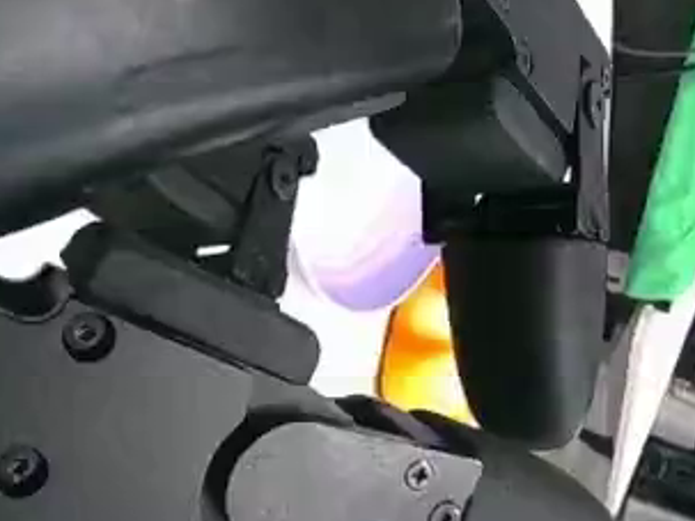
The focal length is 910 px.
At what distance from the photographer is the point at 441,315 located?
0.481 meters

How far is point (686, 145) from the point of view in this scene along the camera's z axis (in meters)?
0.795

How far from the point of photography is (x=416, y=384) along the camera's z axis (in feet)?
1.589

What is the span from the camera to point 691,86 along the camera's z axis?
738 mm

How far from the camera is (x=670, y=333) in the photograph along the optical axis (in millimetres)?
1372

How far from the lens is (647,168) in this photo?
83.9 centimetres

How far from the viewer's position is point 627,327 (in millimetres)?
1142

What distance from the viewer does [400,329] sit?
1.579 ft
